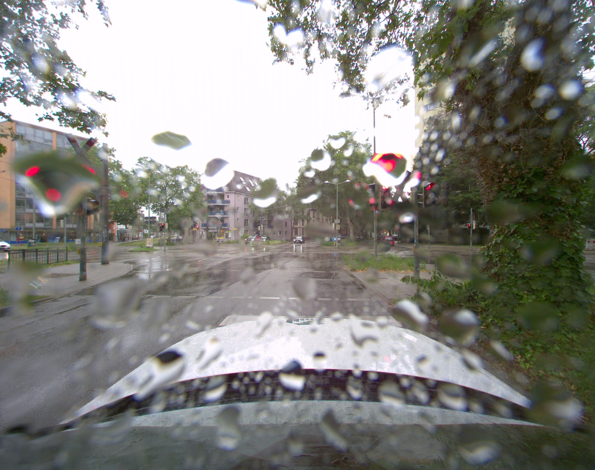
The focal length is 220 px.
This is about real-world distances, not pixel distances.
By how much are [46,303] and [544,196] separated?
36242 mm

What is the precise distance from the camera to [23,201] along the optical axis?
43.1 meters

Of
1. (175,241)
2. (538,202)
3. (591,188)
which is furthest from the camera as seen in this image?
(175,241)

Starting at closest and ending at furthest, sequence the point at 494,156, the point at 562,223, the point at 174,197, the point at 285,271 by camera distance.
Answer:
1. the point at 494,156
2. the point at 285,271
3. the point at 562,223
4. the point at 174,197

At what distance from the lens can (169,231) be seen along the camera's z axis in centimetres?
3791

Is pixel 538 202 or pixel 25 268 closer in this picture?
pixel 25 268

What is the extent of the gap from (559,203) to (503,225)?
15094mm

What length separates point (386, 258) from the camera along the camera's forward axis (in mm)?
11327

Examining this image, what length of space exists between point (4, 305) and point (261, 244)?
27.9 meters

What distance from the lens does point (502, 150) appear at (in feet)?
10.0

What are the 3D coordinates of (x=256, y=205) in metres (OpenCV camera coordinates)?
(-10.97, -6.56, 53.54)

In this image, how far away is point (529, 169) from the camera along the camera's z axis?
22988mm

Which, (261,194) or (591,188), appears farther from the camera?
(261,194)

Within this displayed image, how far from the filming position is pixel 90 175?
7.64m

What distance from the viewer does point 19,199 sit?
41.9 meters

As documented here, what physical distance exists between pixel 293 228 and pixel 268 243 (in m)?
32.2

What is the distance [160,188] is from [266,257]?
20.9 metres

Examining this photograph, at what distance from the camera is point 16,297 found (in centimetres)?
532

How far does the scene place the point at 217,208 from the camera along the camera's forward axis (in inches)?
2127

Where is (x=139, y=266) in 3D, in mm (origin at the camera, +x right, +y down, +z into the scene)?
(-8642, 1730, 11886)

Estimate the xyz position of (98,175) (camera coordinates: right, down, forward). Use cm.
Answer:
(-723, -204, 792)

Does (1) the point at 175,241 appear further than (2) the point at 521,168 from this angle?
Yes

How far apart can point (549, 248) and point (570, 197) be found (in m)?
5.60
